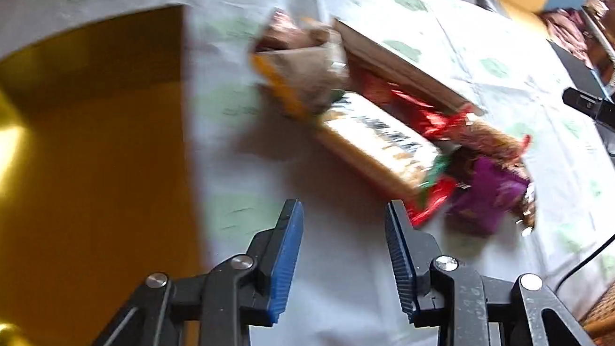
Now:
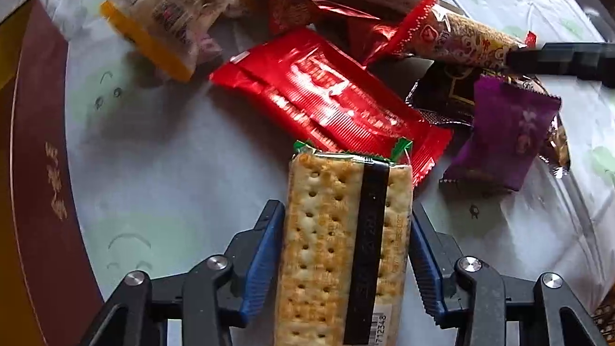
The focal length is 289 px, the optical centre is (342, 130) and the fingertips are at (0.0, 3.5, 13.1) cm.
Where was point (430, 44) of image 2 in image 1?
[460, 136]
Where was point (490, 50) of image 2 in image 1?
[495, 145]
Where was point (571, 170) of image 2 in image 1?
[536, 231]
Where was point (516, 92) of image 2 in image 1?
[502, 170]
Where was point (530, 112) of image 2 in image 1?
[508, 183]
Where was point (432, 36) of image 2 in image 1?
[463, 132]
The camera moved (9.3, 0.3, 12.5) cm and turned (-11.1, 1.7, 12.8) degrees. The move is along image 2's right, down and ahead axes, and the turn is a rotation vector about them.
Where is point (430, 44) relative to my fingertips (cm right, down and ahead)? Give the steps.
In image 1: (460, 136)
Lens distortion: too large to triangulate
Depth: about 13.6 cm
Right of the camera: about 4.4 cm
Down from the camera: about -4.3 cm
Offset = (right, down, depth) - fingertips = (4.4, -4.3, 13.6) - (0.0, 3.5, 13.1) = (4.4, -7.8, 0.5) cm
Between the fingers? no
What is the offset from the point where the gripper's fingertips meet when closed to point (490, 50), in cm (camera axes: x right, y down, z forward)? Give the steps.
In image 1: (495, 145)
Lens distortion: too large to triangulate
Depth: about 13.6 cm
Right of the camera: about 7.9 cm
Down from the camera: about -4.3 cm
Offset = (right, down, depth) - fingertips = (7.9, -4.3, 13.6) - (0.0, 3.5, 13.1) = (7.9, -7.8, 0.5) cm
Between the fingers? no
